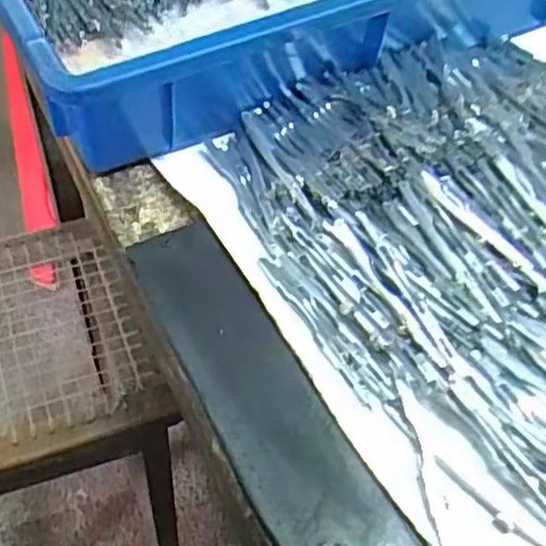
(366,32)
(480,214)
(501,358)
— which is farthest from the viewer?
(366,32)

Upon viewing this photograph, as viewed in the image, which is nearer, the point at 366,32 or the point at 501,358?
the point at 501,358

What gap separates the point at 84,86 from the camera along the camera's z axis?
37.1 centimetres

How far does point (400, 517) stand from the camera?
29.4 centimetres

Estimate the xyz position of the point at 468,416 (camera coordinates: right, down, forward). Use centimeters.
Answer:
(8.9, 6.8, 33.2)

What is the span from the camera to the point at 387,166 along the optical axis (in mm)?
414

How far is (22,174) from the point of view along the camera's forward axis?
115.5 cm

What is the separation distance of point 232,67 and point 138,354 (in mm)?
251

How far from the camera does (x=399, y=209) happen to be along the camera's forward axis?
40.8 centimetres

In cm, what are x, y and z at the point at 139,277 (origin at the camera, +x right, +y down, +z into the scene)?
(-7.5, 0.3, 37.8)

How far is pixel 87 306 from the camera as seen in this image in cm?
60.1

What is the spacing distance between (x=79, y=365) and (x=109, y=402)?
5.0 cm

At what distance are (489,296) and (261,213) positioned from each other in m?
0.133

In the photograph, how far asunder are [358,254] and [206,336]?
0.096 meters

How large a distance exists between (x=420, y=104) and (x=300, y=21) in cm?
9.5

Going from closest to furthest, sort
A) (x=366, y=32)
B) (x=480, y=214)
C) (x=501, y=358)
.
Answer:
(x=501, y=358)
(x=480, y=214)
(x=366, y=32)

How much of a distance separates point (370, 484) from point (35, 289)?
406mm

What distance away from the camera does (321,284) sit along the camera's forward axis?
1.235 feet

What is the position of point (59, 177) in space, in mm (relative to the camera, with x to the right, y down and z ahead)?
(-243, -107, 769)

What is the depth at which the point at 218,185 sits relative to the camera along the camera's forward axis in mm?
436

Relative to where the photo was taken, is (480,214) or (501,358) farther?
(480,214)

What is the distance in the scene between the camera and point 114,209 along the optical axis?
0.420 m
